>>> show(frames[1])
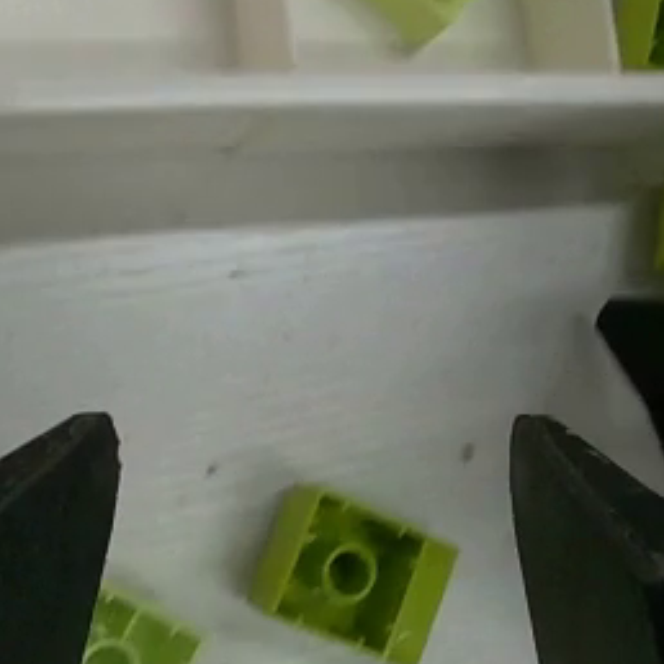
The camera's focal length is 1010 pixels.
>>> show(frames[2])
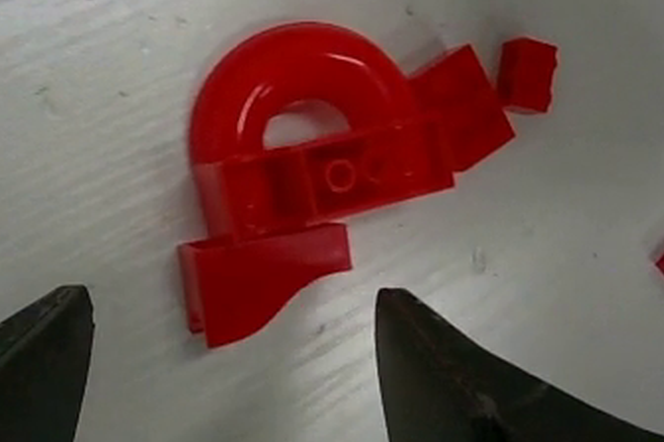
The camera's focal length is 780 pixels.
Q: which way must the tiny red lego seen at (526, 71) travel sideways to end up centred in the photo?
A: Left.
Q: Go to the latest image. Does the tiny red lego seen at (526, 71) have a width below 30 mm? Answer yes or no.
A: Yes.
